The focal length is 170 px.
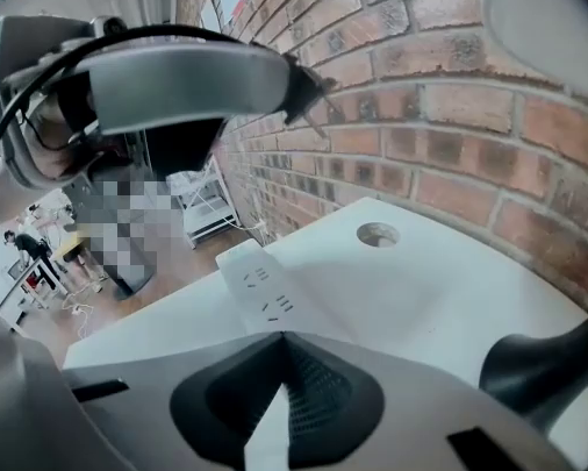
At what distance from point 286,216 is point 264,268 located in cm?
55.9

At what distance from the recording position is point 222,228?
6.169 feet

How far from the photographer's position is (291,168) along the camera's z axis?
524 millimetres

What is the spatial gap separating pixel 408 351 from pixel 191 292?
24.0 centimetres

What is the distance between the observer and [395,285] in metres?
0.160

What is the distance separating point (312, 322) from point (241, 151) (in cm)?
94.8

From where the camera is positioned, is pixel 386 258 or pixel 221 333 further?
pixel 386 258

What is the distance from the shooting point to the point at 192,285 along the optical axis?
0.207 metres

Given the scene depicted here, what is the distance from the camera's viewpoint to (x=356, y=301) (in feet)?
0.509

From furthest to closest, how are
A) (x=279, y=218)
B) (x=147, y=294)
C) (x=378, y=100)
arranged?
1. (x=147, y=294)
2. (x=279, y=218)
3. (x=378, y=100)

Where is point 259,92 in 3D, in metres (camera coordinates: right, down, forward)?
(-0.011, -0.051, 0.052)

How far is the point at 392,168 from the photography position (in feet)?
0.858

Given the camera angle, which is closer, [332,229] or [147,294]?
[332,229]

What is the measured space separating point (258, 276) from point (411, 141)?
27.4 cm

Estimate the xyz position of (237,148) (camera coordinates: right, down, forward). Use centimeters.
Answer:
(-30.6, -48.4, 88.5)

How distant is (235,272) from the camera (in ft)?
0.567

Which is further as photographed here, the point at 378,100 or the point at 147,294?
the point at 147,294

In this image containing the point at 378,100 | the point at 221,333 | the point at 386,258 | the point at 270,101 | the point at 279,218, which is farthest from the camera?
the point at 279,218

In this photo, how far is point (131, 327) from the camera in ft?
0.520

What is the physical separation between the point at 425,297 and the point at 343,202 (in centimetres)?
29.1

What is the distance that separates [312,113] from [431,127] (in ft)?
0.834

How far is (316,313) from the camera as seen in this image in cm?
12.7

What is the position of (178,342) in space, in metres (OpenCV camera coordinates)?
(-0.120, 0.112, 0.143)
